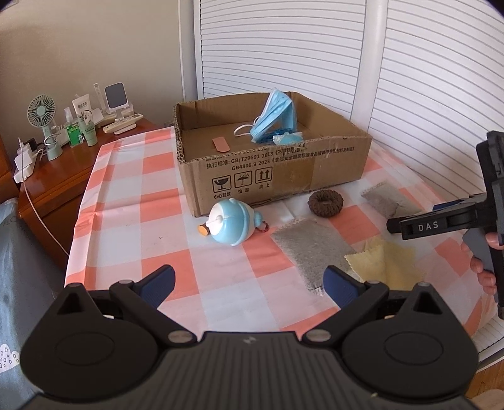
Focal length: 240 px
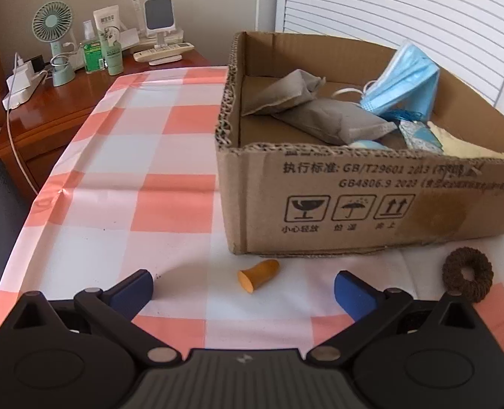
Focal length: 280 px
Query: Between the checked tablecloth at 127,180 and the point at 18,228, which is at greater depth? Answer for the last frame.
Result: the point at 18,228
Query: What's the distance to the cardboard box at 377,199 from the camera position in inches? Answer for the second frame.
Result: about 5.0 inches
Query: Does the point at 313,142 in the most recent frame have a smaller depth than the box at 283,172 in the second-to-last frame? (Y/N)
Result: Y
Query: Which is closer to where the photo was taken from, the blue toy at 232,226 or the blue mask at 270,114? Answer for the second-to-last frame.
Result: the blue toy
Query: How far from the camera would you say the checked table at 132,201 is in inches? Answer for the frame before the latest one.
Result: about 11.6 inches
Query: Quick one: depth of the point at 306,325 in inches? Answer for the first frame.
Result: about 7.1 inches
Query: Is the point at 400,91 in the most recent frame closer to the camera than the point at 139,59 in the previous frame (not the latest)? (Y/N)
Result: Y
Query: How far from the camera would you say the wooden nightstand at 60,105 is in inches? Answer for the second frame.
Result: about 16.6 inches
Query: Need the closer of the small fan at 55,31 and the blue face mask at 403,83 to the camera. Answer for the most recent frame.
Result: the blue face mask
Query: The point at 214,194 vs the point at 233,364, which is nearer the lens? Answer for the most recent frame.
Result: the point at 233,364
